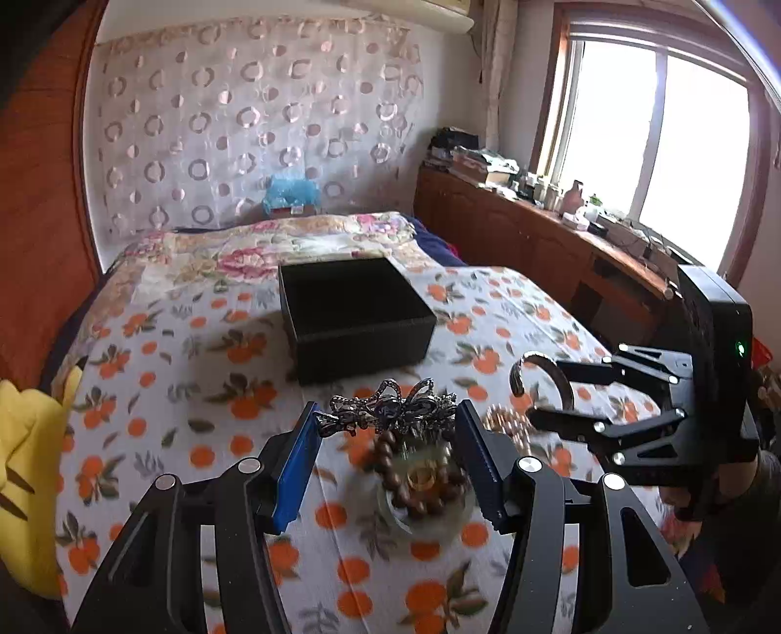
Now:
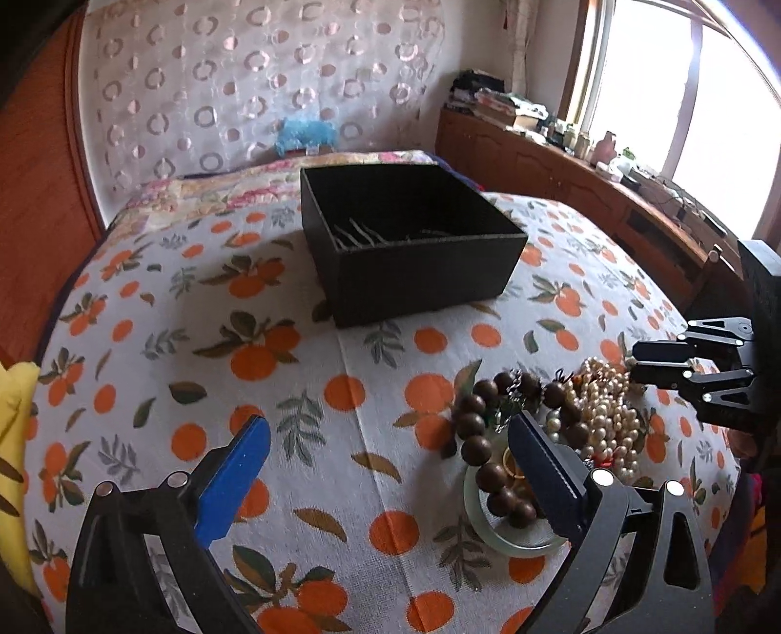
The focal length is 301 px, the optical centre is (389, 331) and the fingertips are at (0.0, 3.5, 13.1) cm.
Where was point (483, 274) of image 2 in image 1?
[407, 348]
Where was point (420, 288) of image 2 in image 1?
[357, 361]
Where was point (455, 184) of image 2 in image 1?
[395, 277]
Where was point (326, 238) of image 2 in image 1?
[291, 329]
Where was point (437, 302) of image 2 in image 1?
[373, 367]
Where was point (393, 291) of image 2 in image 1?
[337, 363]
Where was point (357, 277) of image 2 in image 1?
[312, 356]
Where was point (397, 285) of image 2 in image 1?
[339, 359]
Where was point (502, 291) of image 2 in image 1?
[424, 358]
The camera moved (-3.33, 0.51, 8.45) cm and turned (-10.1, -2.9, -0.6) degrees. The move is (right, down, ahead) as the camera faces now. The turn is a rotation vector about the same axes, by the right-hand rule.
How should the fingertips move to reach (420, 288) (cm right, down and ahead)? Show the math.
Same point in image 1: (357, 361)
Lens distortion: small
Corrected for the turn = (357, 361) rotated by (10.1, 2.9, 0.6) degrees = (372, 308)
Shift in x = 372 - 420 = -48 px
Pixels from centre = 372 - 389 = -17 px
Depth = (focal length * move right - pixels from centre * move ahead) / shift = (301 * (-3.33) - (-17) * 8.45) / (-48) = (-1002.33 - (-143.65)) / (-48) = -858.68 / (-48) = 17.9 cm
Right of the camera = (x - centre x) * depth / focal length = (420 - 389) * 17.9 / 301 = 1.8 cm
Down from the camera = (y - centre y) * depth / focal length = (288 - 331) * 17.9 / 301 = -2.6 cm
From the fingertips = (right, down, depth) - fingertips = (1.8, -2.6, 17.9) - (0.0, 3.5, 13.1) = (1.8, -6.1, 4.8) cm
Would the fingertips close on that exact spot? no
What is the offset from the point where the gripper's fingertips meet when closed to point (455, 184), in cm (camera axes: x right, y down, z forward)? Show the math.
Same point in image 1: (395, 277)
Lens distortion: too large to triangulate
Depth by eye ≈ 23.0 cm
Right of the camera ≈ 5.5 cm
Down from the camera ≈ -12.5 cm
From the fingertips = (right, down, depth) - fingertips = (5.5, -12.5, 23.0) - (0.0, 3.5, 13.1) = (5.5, -16.0, 9.9) cm
Would the fingertips close on that exact spot? no
